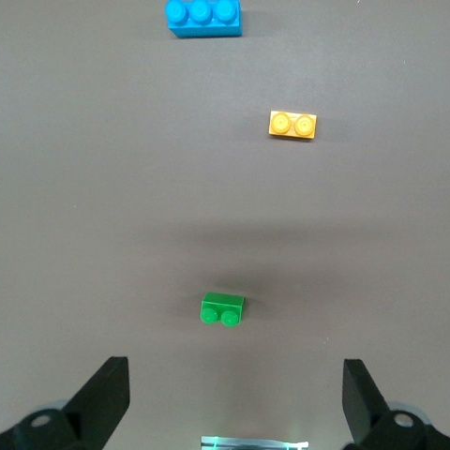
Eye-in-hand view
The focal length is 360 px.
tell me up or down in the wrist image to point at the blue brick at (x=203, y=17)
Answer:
up
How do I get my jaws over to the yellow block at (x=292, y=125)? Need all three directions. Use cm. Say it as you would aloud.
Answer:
five centimetres to the right; eighteen centimetres up; thirty-six centimetres forward
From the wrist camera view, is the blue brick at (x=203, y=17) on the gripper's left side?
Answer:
yes
